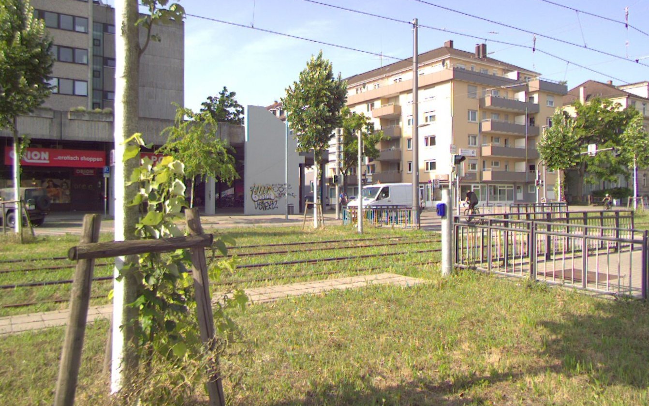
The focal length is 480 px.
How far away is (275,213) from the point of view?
35.0m

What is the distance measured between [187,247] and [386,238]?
587 centimetres

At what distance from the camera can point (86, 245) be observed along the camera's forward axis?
462 inches

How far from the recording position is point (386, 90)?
62574mm

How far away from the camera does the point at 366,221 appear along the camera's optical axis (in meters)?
20.6

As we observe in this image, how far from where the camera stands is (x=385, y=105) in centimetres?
6124

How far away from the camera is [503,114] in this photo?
60837 millimetres

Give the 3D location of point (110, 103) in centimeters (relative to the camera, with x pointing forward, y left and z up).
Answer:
(224, 105, 47)

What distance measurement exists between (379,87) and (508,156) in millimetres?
18024

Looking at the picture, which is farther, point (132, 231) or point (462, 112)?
point (462, 112)

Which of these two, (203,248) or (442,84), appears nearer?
(203,248)

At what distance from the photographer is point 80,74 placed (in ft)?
133

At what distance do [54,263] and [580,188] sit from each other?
246 ft

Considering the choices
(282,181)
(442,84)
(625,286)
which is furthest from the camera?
(442,84)

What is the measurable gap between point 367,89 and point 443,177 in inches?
661

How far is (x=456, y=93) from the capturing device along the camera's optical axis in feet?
182

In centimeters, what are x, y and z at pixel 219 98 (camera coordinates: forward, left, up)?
(4416, 995, 950)

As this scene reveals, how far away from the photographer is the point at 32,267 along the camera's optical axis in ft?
26.9

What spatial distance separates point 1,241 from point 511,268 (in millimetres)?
12299

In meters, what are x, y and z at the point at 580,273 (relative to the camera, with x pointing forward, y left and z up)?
(8.48, -4.27, -1.12)

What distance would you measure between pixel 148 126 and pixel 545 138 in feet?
81.8

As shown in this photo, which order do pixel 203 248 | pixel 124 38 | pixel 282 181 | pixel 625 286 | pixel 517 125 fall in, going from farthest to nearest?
pixel 517 125 > pixel 282 181 > pixel 203 248 > pixel 625 286 > pixel 124 38

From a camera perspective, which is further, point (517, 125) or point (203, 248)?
point (517, 125)
